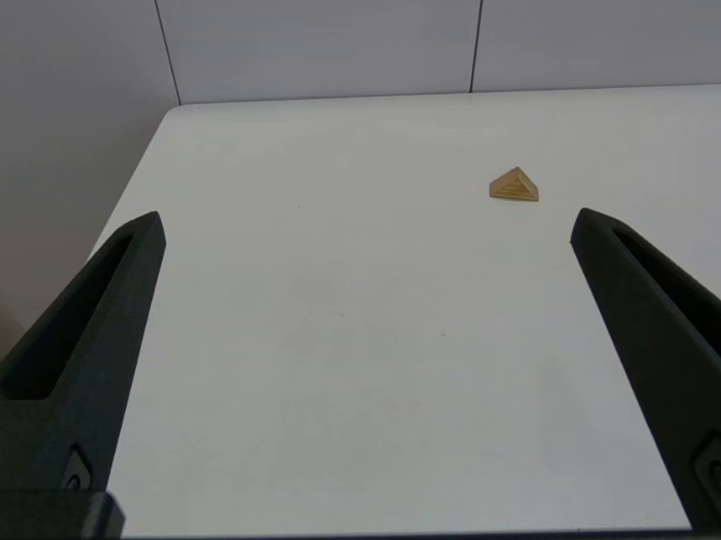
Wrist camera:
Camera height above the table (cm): 32.2
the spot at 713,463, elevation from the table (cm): 24.7
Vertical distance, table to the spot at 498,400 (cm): 0.0
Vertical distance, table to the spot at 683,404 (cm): 24.8
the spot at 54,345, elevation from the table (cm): 25.7
